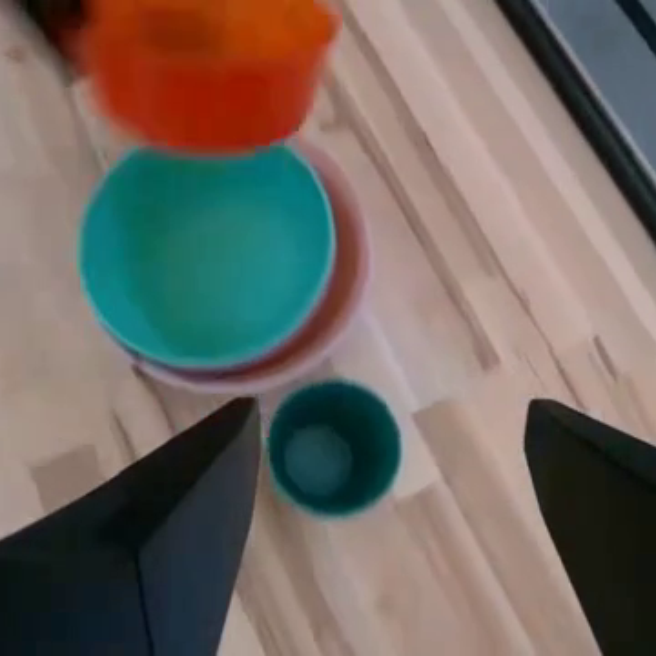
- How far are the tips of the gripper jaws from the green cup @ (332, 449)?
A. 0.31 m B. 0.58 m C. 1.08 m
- A. 0.31 m
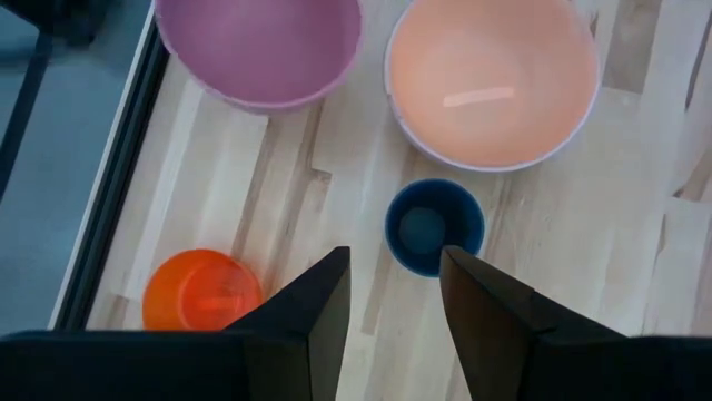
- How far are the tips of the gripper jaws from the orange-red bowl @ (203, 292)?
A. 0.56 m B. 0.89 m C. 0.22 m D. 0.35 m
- D. 0.35 m
